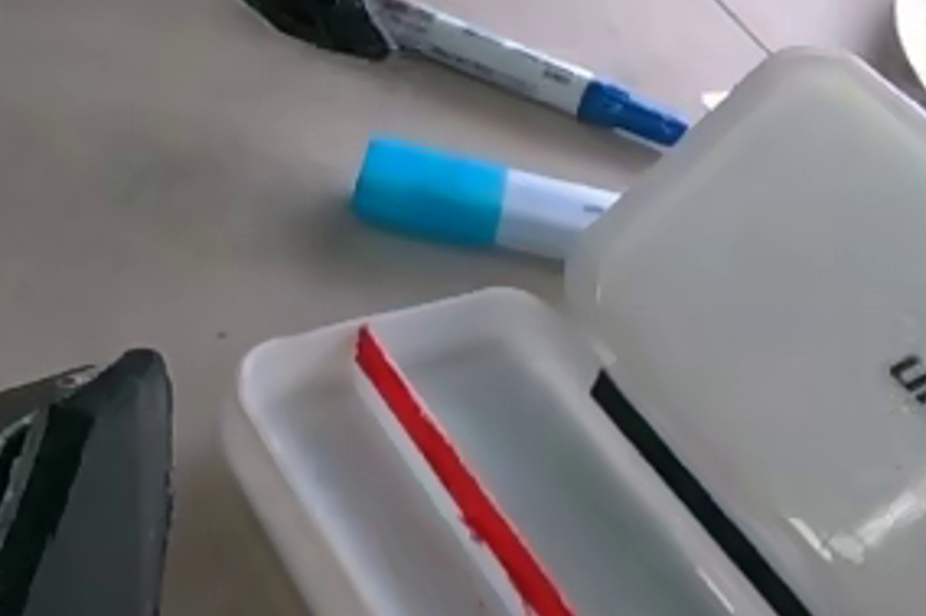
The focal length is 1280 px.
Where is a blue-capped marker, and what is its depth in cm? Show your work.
Position in the image: (415, 190)
Edge pixels: (473, 243), (492, 163)
Apparent span = sqrt((492 - 473)**2 + (243 - 163)**2) = 82 px
True span ~ 2.0 cm
Distance = focal length * true span / apparent span = 1280 * 2.0 / 82 = 31.2 cm
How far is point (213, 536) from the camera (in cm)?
25.4
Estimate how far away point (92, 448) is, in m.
0.078
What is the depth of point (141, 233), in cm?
31.2
